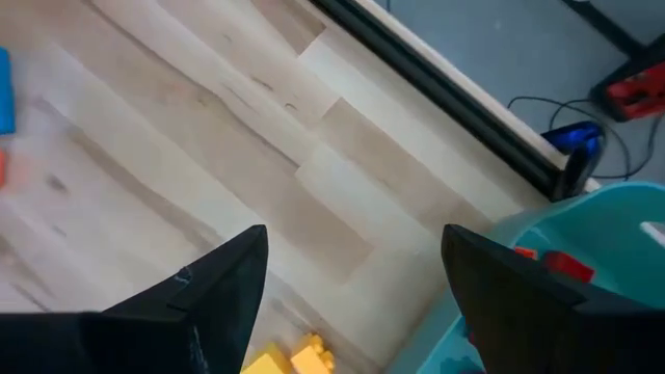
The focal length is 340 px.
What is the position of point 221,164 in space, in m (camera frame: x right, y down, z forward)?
(-0.098, -0.018, 0.303)

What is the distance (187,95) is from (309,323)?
0.761 feet

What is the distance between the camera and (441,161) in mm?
314

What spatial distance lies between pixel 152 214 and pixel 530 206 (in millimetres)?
344

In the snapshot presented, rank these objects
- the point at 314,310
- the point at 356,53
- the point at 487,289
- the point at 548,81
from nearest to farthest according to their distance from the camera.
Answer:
the point at 487,289, the point at 314,310, the point at 356,53, the point at 548,81

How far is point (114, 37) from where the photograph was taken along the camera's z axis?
309 mm

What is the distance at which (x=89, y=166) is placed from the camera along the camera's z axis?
29.6 centimetres

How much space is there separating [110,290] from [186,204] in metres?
0.096

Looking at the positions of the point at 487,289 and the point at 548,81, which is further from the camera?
the point at 548,81

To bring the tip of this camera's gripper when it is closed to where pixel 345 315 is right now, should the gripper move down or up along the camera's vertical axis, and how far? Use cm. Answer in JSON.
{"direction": "down", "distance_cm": 9.6}

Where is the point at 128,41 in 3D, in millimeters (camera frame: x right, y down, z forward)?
(-188, -133, 310)

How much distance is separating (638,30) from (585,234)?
1526 millimetres

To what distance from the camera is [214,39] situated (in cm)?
31.5

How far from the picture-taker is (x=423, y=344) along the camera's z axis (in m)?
0.248

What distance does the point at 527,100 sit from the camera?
4.015ft

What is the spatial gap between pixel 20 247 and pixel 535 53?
4.948 feet

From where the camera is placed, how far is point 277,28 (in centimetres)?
31.9

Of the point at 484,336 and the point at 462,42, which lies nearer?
the point at 484,336

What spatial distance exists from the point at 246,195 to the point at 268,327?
11.6 centimetres

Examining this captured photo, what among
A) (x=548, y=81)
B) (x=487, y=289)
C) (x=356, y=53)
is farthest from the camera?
(x=548, y=81)

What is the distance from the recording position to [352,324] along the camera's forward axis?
29.5 cm

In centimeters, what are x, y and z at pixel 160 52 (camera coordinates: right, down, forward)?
(-15.8, -12.2, 31.0)

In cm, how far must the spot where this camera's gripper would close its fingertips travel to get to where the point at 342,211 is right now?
19.6

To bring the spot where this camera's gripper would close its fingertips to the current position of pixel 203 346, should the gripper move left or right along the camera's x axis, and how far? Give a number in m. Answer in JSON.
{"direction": "left", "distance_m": 0.034}

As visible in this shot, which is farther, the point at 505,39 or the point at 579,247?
the point at 505,39

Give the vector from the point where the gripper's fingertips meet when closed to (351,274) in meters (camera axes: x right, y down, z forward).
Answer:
(0.008, 0.061, 0.190)

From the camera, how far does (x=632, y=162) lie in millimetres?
1215
